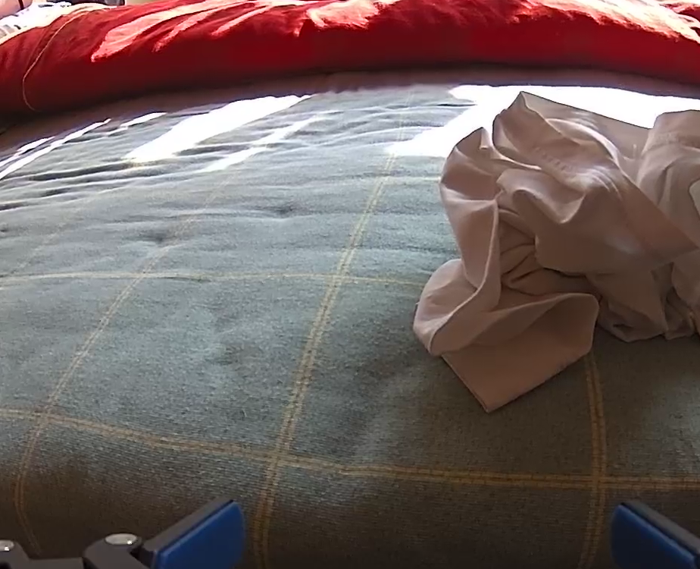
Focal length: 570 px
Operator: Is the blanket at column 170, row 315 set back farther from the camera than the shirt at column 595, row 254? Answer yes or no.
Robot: Yes
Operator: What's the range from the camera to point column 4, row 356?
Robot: 367 mm
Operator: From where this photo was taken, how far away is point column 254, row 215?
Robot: 494 mm
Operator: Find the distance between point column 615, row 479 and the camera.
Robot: 242 mm
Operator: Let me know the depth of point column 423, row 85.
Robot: 803 mm
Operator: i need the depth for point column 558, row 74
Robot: 824 mm
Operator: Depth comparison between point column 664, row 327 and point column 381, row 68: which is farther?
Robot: Point column 381, row 68
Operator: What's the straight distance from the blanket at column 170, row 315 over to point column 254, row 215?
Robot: 145 mm
